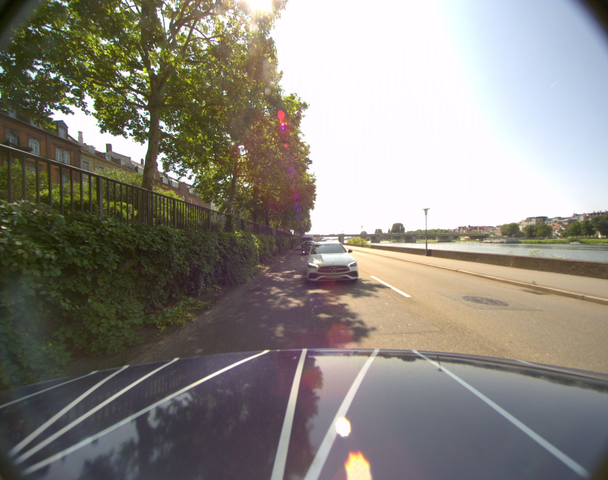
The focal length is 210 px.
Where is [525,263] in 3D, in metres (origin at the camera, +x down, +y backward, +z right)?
(0.97, -9.78, 10.08)

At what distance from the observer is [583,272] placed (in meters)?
7.69

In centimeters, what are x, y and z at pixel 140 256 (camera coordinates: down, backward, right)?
(23, -363, -280)

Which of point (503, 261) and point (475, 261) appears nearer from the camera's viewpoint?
point (503, 261)

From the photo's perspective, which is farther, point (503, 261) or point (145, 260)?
point (503, 261)

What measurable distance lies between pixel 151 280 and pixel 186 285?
140cm

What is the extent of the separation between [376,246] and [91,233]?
102 feet

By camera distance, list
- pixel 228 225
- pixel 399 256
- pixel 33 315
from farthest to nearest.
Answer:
pixel 399 256, pixel 228 225, pixel 33 315

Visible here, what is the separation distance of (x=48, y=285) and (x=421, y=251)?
21022 millimetres

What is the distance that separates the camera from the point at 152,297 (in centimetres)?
419

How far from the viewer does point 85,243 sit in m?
3.00

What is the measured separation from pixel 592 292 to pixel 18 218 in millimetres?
12273

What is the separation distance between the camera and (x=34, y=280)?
2.24 metres

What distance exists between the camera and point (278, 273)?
11013mm

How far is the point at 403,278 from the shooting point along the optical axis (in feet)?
29.3

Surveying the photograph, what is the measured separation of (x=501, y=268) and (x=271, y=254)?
1379 cm

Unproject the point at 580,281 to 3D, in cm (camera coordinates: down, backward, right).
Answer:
(139, -765, 988)

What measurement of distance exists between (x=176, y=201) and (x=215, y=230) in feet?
158

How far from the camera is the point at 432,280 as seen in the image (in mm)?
8716

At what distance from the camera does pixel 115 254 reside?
3165 millimetres

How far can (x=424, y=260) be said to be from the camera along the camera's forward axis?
50.0 feet

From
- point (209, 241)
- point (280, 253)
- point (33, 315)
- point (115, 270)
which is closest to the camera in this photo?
point (33, 315)
